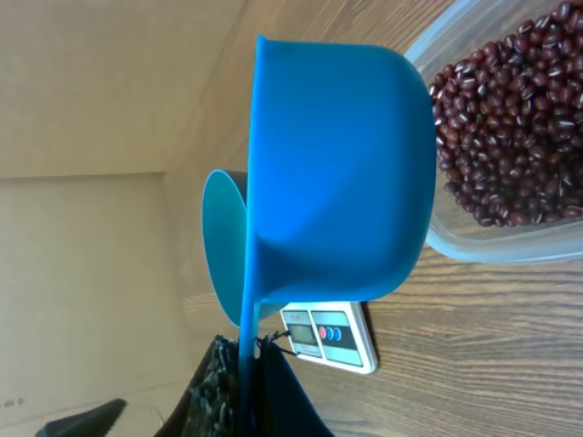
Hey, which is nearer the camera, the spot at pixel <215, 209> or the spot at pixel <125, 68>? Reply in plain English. The spot at pixel <215, 209> is in front.
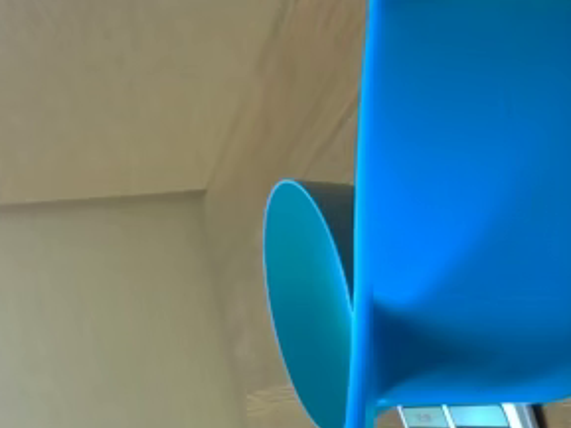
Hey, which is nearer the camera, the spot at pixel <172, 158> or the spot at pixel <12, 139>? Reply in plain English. The spot at pixel <12, 139> is in front.
